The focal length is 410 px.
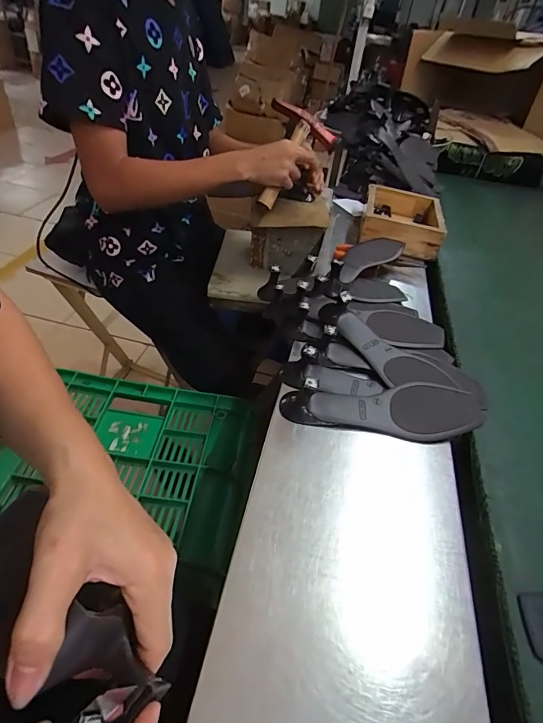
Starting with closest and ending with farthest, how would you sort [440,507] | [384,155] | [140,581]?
[140,581] → [440,507] → [384,155]

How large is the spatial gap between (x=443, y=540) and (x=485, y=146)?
1.58 metres

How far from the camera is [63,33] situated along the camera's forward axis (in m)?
0.61

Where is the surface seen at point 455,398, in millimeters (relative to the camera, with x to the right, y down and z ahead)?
(219, 44, 484)

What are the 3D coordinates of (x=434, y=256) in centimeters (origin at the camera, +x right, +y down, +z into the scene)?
(31.3, -20.1, 78.0)

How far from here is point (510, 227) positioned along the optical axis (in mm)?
1062

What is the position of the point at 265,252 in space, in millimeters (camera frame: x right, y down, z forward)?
(-13, -239, 894)

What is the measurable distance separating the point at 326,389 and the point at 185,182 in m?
0.49

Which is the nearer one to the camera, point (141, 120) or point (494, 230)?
point (141, 120)

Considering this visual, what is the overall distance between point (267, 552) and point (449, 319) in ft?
1.68

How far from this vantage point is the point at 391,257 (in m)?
0.69

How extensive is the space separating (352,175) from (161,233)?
51.8 centimetres

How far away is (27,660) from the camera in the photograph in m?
0.19

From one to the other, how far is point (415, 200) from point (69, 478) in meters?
0.87

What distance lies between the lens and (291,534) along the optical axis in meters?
0.35

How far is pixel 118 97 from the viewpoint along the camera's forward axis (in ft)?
2.25

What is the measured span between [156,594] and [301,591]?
5.17 inches

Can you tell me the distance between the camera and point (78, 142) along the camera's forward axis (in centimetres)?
68.6

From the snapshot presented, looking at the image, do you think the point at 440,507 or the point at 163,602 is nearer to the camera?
the point at 163,602

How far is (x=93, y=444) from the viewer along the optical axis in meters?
0.28

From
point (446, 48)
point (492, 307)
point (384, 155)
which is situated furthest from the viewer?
point (446, 48)

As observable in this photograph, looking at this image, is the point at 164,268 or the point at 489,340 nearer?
the point at 489,340

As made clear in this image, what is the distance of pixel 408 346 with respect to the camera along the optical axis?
0.55 m
